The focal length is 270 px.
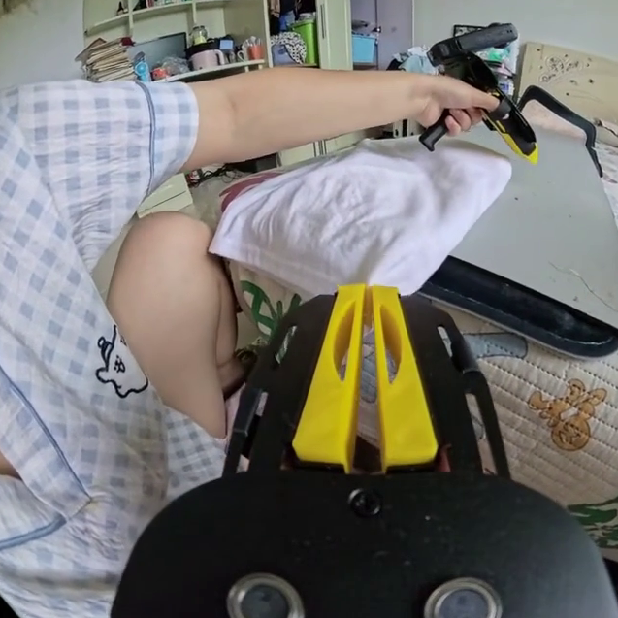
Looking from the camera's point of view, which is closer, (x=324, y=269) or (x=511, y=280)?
(x=511, y=280)

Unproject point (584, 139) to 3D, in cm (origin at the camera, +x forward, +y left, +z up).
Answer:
(85.6, -159.6, 103.2)

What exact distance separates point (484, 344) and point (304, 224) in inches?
8.81

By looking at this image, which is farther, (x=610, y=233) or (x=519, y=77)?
(x=519, y=77)

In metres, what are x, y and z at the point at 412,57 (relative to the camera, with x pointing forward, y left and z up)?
(1.508, -0.717, 2.029)

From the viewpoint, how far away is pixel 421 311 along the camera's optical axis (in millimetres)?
96

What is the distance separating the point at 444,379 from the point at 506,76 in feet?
8.283

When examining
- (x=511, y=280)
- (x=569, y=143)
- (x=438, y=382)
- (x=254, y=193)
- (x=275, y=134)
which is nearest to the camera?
(x=438, y=382)

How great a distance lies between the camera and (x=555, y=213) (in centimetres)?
26.2

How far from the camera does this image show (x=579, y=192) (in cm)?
31.1

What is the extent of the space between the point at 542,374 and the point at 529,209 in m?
0.257

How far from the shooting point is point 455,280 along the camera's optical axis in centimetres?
21.5

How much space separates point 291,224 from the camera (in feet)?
1.017

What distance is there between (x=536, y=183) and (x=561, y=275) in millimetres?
299

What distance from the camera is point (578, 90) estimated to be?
0.940 m

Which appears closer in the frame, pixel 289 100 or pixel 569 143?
pixel 289 100

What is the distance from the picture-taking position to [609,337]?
132mm

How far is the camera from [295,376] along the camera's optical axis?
0.081 meters

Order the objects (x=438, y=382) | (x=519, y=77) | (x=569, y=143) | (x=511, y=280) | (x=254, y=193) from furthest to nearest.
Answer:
(x=519, y=77) → (x=569, y=143) → (x=254, y=193) → (x=511, y=280) → (x=438, y=382)

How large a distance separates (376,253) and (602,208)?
0.456 metres

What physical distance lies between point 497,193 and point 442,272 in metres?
0.216

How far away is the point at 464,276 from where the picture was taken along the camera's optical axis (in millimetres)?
215

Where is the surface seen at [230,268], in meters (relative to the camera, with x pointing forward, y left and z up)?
(0.435, 0.128, 0.063)
